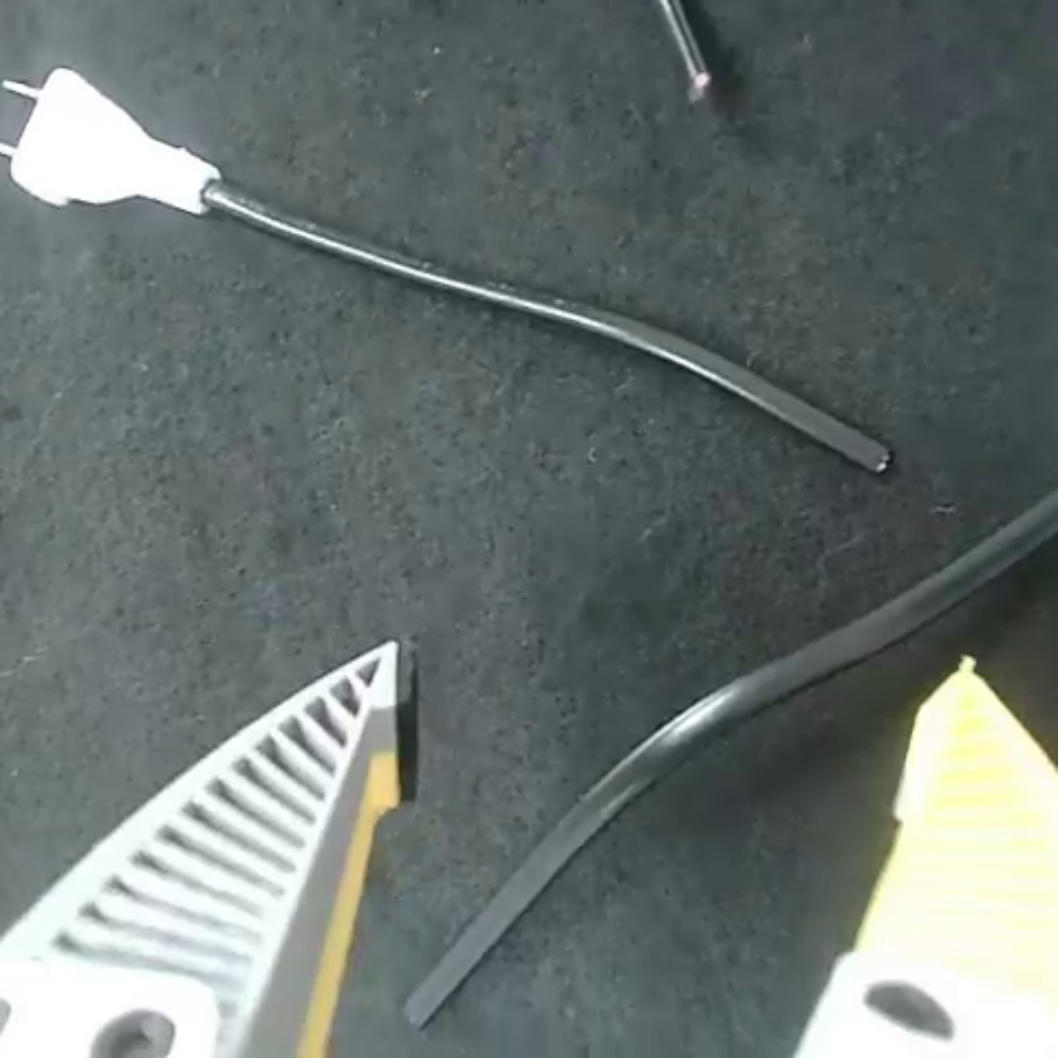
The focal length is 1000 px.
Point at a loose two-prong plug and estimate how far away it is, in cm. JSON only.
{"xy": [87, 153], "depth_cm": 19.2}
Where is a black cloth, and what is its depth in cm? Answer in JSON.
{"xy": [329, 483], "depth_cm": 17.5}
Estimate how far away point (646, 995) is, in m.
0.15
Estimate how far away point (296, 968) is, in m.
0.08
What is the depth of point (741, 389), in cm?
15.2
